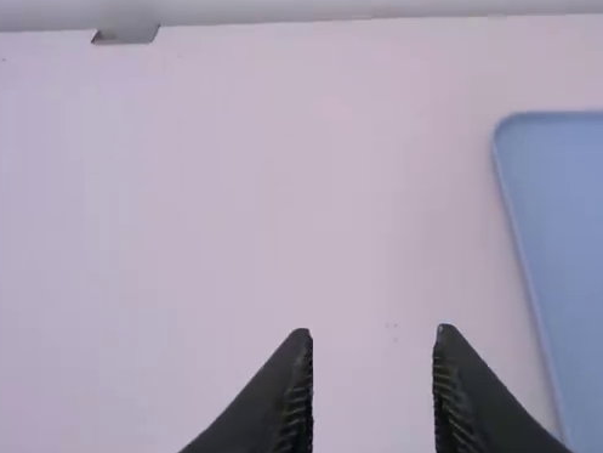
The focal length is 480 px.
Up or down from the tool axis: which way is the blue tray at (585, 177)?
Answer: down
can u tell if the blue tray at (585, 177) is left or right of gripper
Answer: right
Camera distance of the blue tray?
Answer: 358 mm
